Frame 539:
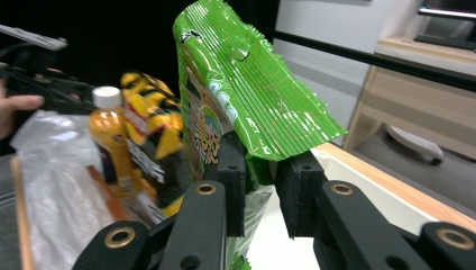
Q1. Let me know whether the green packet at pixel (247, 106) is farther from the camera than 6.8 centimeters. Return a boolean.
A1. true

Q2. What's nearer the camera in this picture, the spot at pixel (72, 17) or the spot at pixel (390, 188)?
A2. the spot at pixel (390, 188)

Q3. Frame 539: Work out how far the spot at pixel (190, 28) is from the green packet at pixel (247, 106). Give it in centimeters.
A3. 7.5 centimeters

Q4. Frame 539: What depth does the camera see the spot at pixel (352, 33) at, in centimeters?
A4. 134.5 centimeters

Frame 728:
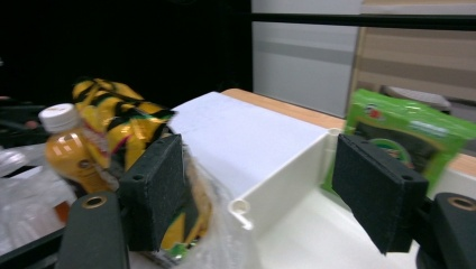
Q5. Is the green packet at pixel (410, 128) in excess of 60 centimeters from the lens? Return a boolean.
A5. false

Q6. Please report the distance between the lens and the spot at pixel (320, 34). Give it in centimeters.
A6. 138.5 centimeters

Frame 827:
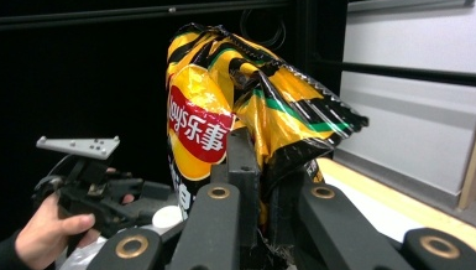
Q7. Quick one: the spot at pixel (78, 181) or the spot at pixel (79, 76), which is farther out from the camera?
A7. the spot at pixel (79, 76)

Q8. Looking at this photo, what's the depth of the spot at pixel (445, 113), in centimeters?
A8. 124.6 centimeters

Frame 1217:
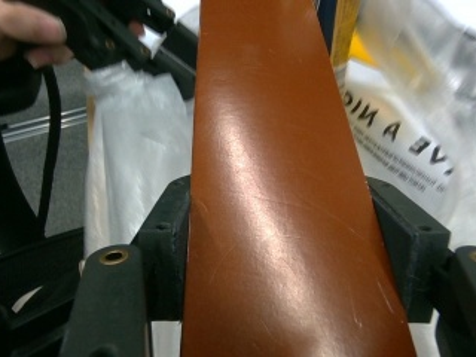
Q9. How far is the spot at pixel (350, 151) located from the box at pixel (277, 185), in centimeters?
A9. 2.5 centimeters

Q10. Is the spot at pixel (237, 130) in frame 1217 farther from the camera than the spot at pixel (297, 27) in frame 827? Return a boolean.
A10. false

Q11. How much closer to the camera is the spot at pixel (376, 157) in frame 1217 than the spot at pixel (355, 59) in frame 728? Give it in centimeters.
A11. 113.0 centimeters

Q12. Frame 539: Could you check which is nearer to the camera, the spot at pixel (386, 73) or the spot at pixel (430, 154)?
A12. the spot at pixel (386, 73)

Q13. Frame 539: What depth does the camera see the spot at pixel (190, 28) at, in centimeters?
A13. 14.0 centimeters

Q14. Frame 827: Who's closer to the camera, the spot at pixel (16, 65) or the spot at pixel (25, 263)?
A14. the spot at pixel (25, 263)

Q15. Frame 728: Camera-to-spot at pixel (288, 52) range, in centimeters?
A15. 156.2 centimeters

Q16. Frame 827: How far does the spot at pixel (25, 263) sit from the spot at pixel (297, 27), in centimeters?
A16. 145.1 centimeters

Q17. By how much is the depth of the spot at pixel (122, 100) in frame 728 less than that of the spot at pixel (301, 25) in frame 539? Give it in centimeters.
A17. 134.5 centimeters

